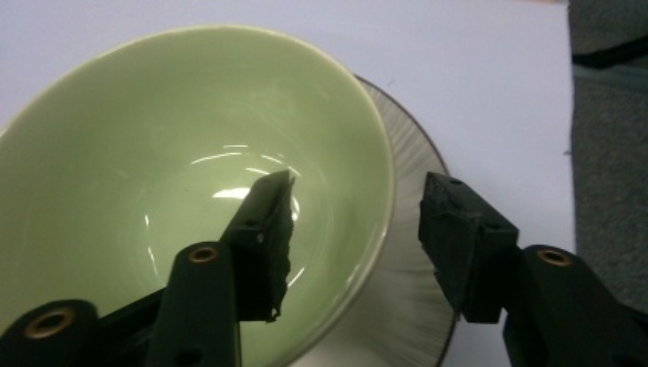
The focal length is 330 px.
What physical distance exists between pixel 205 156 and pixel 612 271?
93.9 cm

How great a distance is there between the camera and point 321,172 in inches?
5.67

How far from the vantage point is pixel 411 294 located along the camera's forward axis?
129mm

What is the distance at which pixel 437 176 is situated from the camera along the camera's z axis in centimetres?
9.7

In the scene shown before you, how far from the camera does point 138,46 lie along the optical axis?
120 mm

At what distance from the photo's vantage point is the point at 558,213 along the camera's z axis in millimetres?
157

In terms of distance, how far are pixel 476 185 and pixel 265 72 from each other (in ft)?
0.38

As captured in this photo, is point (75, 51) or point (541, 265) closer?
point (541, 265)

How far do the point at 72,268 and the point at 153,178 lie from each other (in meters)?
0.05

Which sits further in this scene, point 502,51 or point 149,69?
point 502,51

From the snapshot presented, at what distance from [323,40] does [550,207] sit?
165mm

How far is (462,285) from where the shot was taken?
7.7 centimetres

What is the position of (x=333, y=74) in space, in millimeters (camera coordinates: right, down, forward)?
(4, -37, 111)

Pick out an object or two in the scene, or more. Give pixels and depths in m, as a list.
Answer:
- pale green glazed ceramic bowl (191, 184): 0.159 m
- white ribbed saucer (416, 306): 0.124 m

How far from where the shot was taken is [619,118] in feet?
3.03

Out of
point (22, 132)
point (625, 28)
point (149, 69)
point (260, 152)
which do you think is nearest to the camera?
point (22, 132)

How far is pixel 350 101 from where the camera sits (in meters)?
0.11

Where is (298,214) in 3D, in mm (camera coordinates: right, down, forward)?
(-11, 15, 155)
